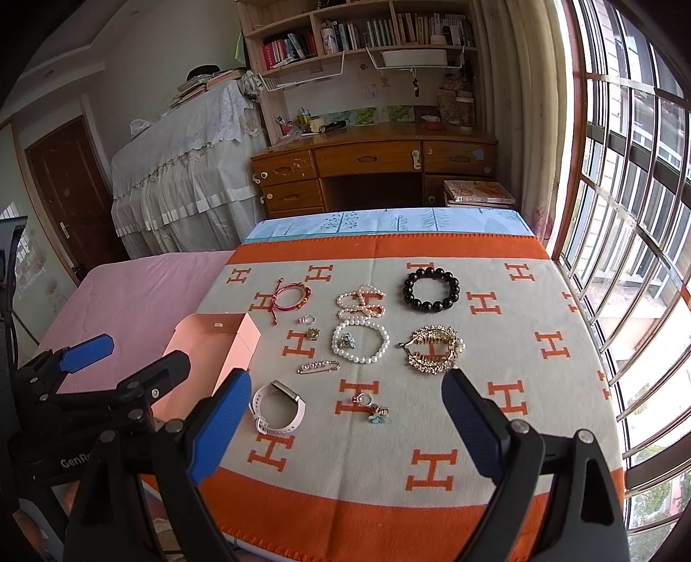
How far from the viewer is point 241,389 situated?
101 mm

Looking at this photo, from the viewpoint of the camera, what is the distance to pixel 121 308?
0.756 m

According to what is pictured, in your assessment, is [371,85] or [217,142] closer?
[217,142]

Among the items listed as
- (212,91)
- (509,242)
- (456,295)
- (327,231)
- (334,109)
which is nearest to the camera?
(456,295)

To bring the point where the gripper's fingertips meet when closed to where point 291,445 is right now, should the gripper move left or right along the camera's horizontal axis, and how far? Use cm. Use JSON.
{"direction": "left", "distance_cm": 6.1}

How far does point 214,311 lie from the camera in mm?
436

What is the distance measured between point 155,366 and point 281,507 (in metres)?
0.200

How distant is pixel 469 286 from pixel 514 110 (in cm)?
84.2

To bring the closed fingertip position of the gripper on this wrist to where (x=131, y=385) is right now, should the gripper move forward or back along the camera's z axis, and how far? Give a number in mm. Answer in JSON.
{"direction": "back", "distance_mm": 41}

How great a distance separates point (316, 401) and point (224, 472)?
14.5 centimetres

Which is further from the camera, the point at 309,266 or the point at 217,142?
the point at 217,142

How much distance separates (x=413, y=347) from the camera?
12.52 inches

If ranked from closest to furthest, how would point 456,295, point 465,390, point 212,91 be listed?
point 465,390 < point 456,295 < point 212,91

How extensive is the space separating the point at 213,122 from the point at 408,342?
4.897 feet

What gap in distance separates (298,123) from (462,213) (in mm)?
1348

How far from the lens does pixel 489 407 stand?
7.8cm

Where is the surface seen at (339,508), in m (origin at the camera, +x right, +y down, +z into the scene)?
(-0.007, 0.203, 0.195)

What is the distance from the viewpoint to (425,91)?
113.7 cm

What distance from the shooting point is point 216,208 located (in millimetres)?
1293

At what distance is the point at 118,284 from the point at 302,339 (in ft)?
3.779

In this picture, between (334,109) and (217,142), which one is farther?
(334,109)

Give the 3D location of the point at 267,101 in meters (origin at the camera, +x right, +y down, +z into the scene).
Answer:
(-0.454, -1.126, 1.162)

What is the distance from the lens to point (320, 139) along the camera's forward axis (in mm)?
1144

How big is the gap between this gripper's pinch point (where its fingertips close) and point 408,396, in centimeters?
17.4

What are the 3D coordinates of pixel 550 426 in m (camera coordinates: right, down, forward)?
(0.225, 0.142, 0.199)

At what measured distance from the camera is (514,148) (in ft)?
2.456

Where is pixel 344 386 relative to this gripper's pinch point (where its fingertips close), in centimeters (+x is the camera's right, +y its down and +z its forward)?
(-0.3, 6.6, 16.7)
